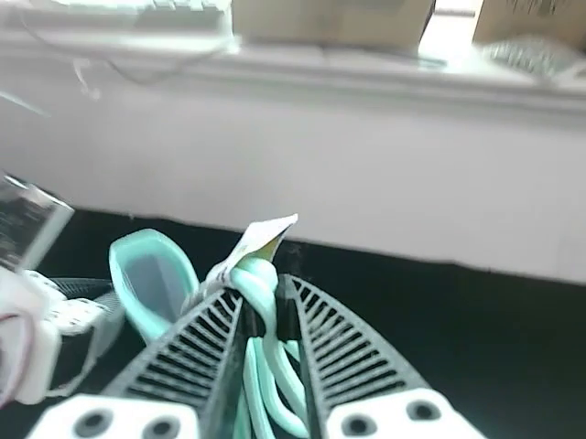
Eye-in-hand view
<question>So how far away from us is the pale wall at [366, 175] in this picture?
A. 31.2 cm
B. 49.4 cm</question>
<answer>B.</answer>
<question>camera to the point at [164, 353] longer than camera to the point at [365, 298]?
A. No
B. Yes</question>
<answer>A.</answer>
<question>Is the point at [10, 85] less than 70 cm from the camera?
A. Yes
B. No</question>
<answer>A.</answer>
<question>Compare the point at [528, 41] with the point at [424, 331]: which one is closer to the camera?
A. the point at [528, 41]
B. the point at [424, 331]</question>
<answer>A.</answer>
